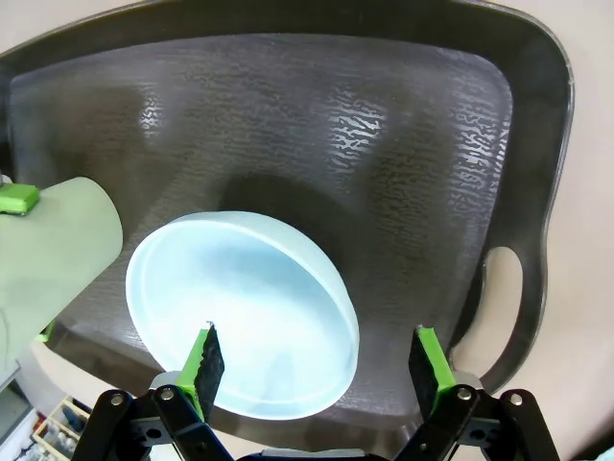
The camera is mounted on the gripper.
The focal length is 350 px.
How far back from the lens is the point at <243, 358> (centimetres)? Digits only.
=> 17.7
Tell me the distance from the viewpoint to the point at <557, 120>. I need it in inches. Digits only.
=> 4.4
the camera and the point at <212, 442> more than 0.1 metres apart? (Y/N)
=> N
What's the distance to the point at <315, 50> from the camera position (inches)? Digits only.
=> 5.4
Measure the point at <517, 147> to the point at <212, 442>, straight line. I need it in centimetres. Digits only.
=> 15.4
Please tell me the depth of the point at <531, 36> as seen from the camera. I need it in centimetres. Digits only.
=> 9.4
